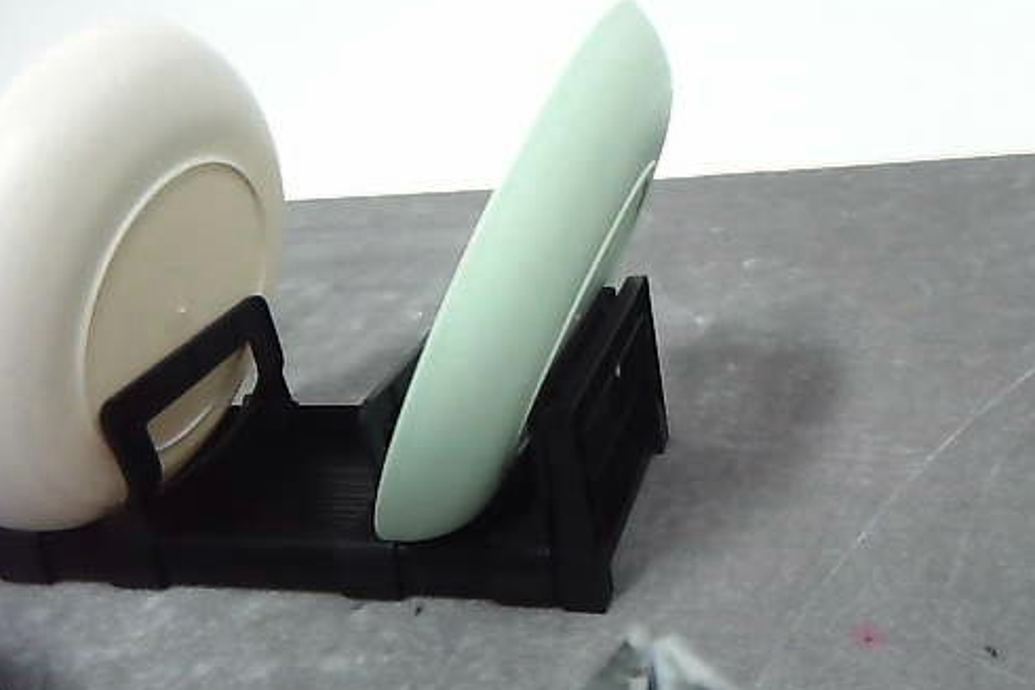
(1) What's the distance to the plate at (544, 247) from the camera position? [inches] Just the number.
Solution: 9.9
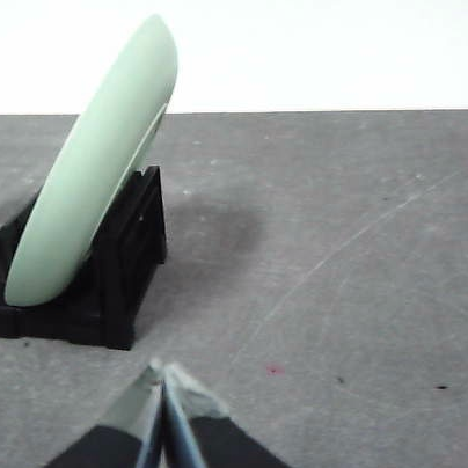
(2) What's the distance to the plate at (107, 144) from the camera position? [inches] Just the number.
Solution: 9.8
